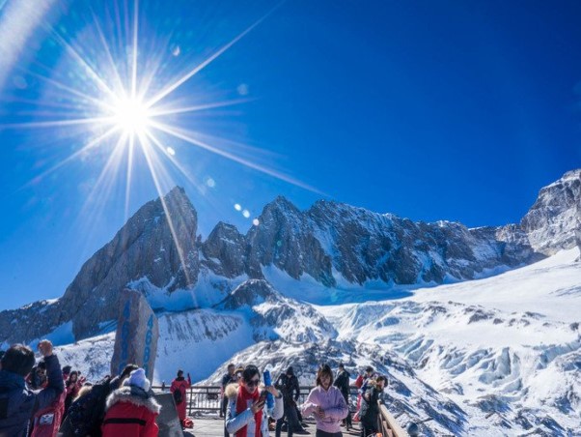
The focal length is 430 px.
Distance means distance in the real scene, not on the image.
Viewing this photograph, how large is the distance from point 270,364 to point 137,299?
44226mm

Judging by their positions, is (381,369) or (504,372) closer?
(381,369)

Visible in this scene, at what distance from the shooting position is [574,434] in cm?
4662

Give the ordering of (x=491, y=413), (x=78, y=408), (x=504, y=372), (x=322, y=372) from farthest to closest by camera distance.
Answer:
(x=504, y=372), (x=491, y=413), (x=322, y=372), (x=78, y=408)

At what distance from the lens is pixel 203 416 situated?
1784 centimetres

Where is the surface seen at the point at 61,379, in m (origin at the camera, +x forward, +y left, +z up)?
(4.63, 2.47, -1.73)

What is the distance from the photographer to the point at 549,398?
59.5 m

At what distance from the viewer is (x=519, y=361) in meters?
70.8

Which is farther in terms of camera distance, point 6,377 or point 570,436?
point 570,436

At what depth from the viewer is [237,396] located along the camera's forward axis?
4684 mm

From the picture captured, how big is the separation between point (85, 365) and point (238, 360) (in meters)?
30.7

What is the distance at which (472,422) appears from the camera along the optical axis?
40688 millimetres

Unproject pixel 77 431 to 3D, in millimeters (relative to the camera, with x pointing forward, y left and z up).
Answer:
(3898, 1930, -1930)

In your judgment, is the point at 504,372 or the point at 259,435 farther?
the point at 504,372

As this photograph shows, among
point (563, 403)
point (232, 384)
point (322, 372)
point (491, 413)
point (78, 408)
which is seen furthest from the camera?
point (563, 403)

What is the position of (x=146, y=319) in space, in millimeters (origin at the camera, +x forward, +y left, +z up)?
(9453, 3173, -2218)

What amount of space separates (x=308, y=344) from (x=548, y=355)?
141 feet

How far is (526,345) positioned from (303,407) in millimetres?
81660

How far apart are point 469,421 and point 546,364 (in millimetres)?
35577

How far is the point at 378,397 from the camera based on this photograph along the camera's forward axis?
347 inches

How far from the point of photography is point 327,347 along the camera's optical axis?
51.9 m

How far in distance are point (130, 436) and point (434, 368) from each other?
3302 inches

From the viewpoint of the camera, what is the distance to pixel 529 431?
40562 millimetres
